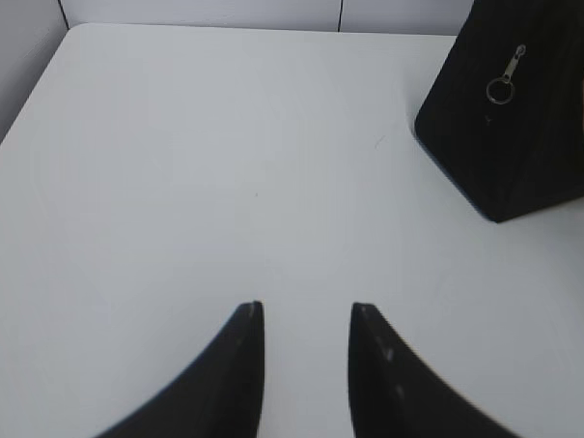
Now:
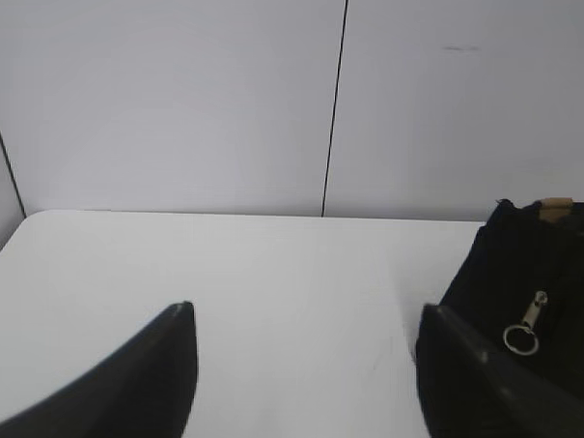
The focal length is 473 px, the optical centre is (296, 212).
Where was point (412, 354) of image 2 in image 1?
[412, 132]
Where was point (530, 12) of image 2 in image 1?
out of view
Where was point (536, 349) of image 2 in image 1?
[510, 98]
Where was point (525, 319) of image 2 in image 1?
[506, 72]
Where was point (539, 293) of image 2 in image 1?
[519, 47]
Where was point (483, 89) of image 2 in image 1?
out of view
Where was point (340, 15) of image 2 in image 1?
out of view
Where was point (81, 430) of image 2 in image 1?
on the gripper
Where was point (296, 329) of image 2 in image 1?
[314, 113]
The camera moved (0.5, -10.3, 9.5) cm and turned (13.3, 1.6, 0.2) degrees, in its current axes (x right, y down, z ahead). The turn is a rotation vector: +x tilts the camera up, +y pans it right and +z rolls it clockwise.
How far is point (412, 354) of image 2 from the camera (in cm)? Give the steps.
Match in image 1: (412, 132)
Lens distortion: small
Without the rotation = (412, 132) rotated by (-13.3, -1.6, -0.2) degrees = (397, 242)
Disparity in y = 242 - 354 = -112 px
Pixels from centre = 242 - 212 = 30 px
Depth = (focal length * move down - pixels from centre * move ahead) / disparity = (473 * (-10.3) - 30 * 9.5) / (-112) = (-4871.9 - 285) / (-112) = -5156.9 / (-112) = 46.0 cm
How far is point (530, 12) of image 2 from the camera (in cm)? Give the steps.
Match in image 1: out of view, so can't triangulate
Estimated depth ≈ 51.2 cm
